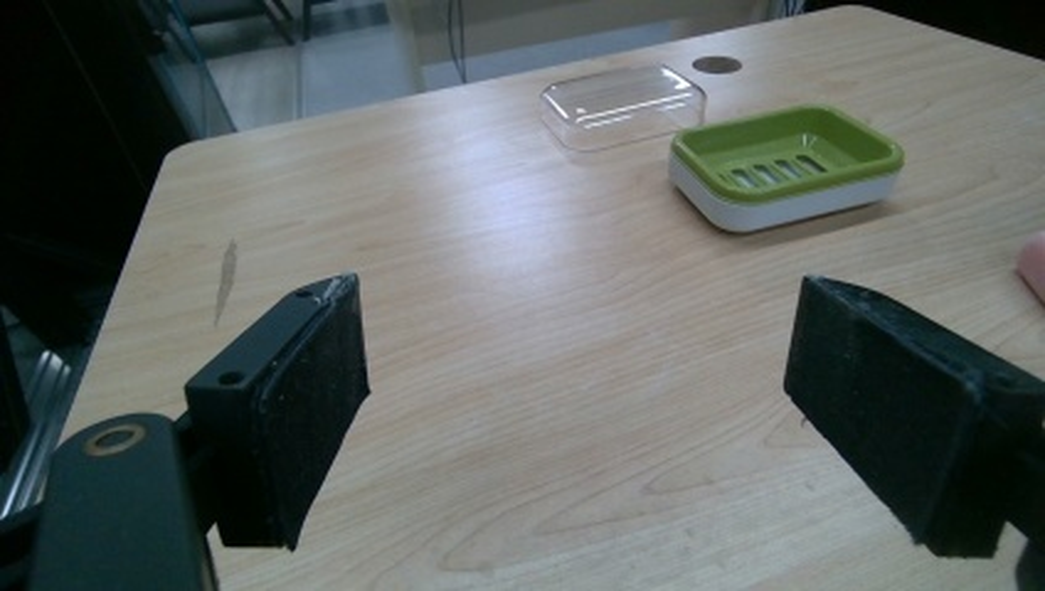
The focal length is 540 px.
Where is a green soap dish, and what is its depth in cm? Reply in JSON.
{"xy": [770, 168], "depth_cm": 37.8}
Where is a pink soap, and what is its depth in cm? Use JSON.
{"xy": [1031, 254], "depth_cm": 29.2}
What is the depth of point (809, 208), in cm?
33.3
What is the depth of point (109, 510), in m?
0.05
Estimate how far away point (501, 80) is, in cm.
56.9
